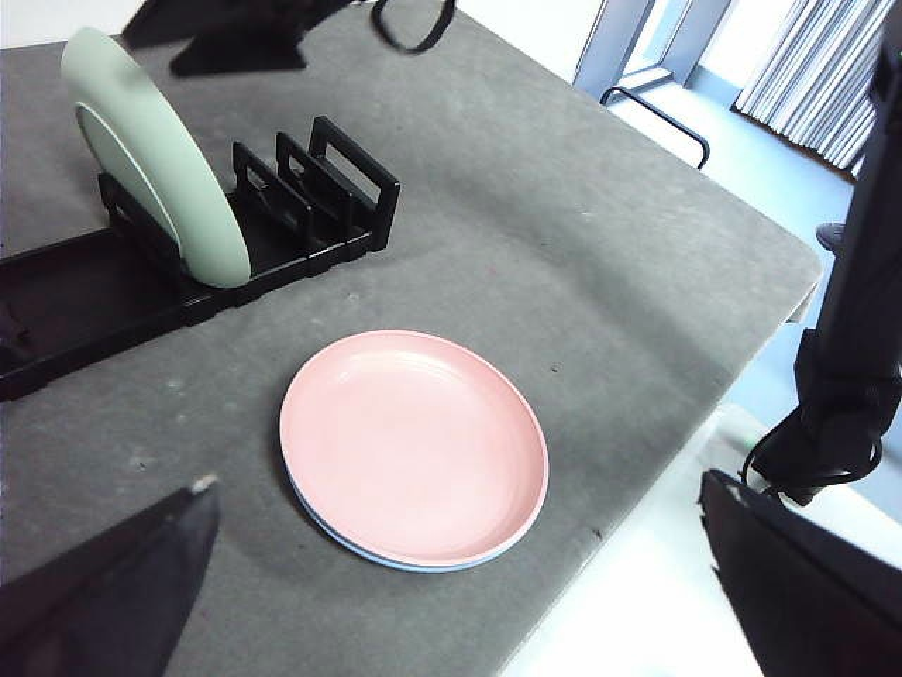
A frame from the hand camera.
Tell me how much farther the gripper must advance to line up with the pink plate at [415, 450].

32.5 cm

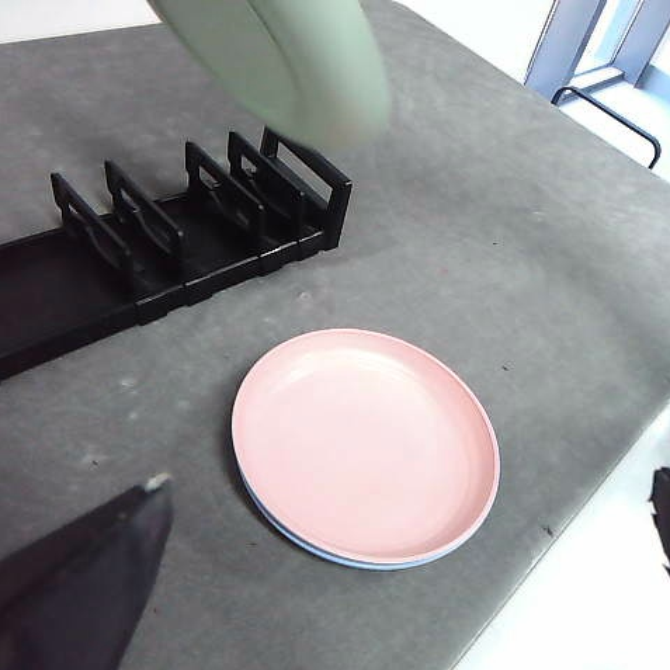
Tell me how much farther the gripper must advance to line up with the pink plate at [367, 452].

32.2 cm

